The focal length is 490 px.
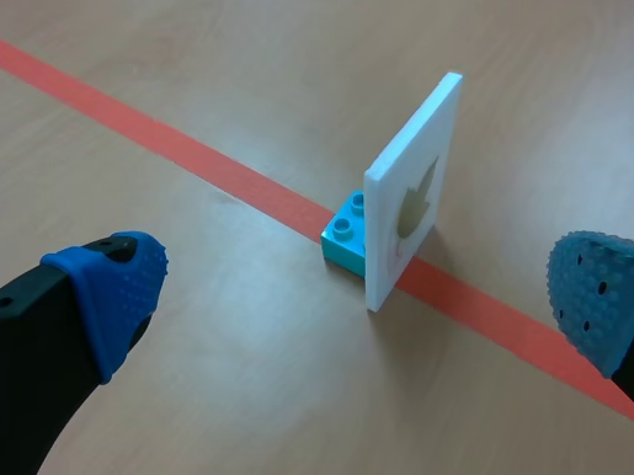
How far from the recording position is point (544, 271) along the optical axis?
0.230 metres

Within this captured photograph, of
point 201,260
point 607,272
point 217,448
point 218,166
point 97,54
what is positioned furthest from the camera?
point 97,54

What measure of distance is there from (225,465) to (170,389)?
40mm

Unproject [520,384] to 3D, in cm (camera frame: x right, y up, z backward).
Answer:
(8.6, -6.2, -20.3)

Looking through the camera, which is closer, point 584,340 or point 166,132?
point 584,340

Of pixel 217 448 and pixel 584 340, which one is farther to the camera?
pixel 217 448

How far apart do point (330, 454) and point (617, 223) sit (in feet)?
0.596

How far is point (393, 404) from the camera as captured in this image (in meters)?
0.201

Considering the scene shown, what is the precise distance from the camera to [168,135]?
0.924ft

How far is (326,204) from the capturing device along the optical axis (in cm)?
25.4

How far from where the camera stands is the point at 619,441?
0.191m

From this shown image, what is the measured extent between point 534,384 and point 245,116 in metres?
0.209

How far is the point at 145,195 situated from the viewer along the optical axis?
10.25 inches

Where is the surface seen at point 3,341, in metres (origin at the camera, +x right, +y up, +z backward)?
(-0.045, -0.015, -0.070)

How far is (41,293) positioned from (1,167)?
243 millimetres

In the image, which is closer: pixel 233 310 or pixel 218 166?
pixel 233 310

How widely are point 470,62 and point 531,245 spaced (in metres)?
0.137

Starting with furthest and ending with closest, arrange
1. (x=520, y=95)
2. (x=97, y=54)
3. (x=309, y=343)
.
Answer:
(x=97, y=54), (x=520, y=95), (x=309, y=343)

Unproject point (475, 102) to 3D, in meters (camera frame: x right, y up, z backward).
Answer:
(0.096, 0.082, -0.290)

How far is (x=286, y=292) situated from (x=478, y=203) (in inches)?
4.33

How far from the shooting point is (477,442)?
0.192m

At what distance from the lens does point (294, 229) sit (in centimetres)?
24.6

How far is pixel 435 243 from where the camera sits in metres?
0.240
